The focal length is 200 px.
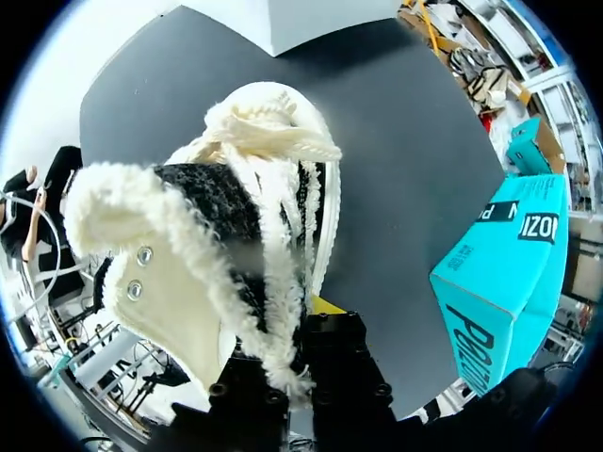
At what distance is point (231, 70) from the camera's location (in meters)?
0.20

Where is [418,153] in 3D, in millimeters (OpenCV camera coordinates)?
(154, -93, 221)

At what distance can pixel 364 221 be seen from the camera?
0.737ft

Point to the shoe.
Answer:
[236,217]

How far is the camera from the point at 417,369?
0.25 meters

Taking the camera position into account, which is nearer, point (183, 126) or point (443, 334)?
point (183, 126)

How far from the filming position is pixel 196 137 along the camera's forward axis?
207 mm

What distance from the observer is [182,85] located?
0.20m

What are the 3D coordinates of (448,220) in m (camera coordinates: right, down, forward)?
(0.208, -0.005, 0.229)

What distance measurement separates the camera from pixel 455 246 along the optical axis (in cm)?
22.9

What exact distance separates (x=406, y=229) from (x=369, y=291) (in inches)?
3.58

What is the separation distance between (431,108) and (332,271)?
0.28m

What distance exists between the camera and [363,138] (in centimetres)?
21.8

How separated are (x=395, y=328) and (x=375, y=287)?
82 mm

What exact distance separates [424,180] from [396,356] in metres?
0.27

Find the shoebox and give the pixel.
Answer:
(499, 273)

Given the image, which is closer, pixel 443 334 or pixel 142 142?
pixel 142 142

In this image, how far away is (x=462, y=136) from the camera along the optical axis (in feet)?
0.72
